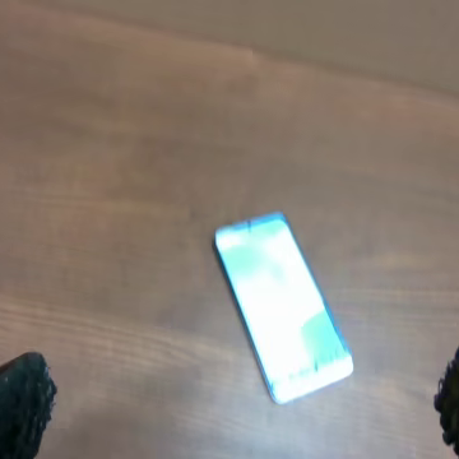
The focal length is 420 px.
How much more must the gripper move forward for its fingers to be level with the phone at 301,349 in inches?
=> About 7.8 inches.
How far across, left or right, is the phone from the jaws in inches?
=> 1.6 inches right.
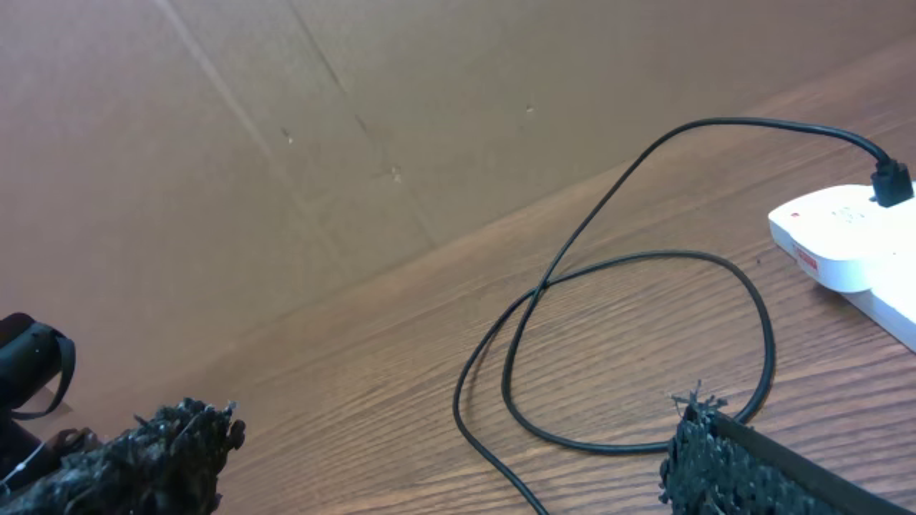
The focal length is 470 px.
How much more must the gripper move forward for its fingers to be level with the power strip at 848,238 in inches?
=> About 6.3 inches.
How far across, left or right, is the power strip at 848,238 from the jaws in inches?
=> 8.4 inches right.
